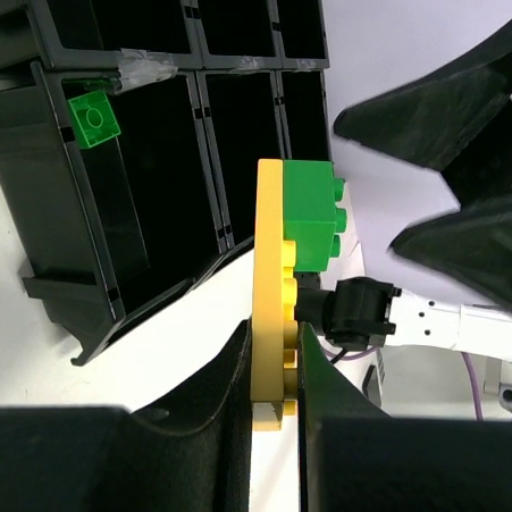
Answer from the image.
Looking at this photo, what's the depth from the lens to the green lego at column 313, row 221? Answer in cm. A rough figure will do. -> About 16 cm
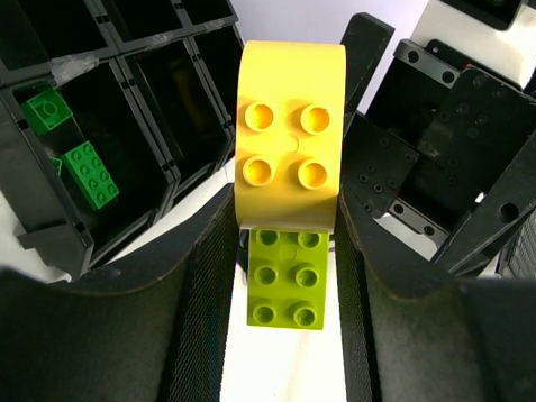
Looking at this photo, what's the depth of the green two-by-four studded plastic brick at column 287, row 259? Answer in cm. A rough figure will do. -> About 15 cm
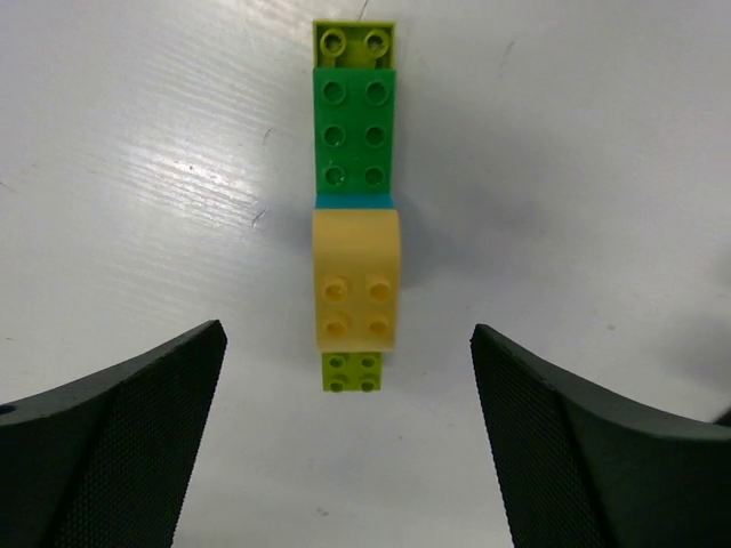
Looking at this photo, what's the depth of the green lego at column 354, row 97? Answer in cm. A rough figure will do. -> About 17 cm
